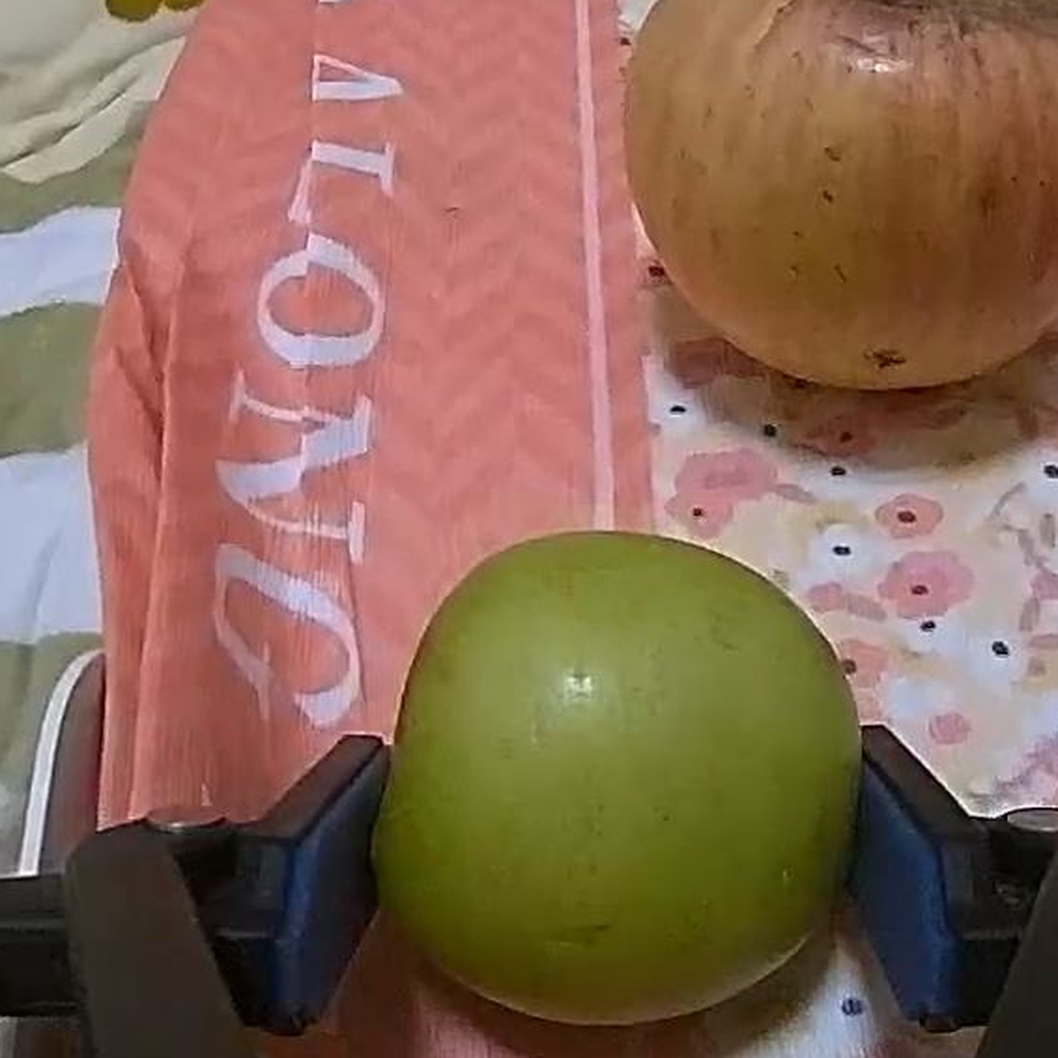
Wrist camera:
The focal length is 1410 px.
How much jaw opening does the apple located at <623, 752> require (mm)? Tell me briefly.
To fit around the apple located at <623, 752>, the fingers should spread 44 millimeters.
